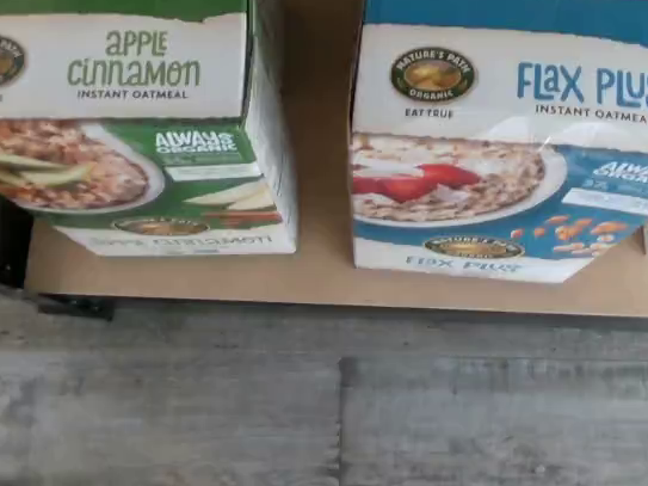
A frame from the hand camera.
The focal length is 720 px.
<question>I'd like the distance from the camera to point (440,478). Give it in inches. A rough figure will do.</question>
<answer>19 in</answer>
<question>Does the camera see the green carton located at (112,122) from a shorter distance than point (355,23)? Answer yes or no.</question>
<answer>yes</answer>
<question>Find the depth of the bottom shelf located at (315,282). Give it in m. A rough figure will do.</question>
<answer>0.45 m</answer>
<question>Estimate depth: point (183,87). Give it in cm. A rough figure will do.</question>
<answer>26 cm</answer>
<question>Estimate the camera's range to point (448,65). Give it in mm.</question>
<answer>254 mm</answer>
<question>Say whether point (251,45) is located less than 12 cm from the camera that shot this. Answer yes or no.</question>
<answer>no</answer>
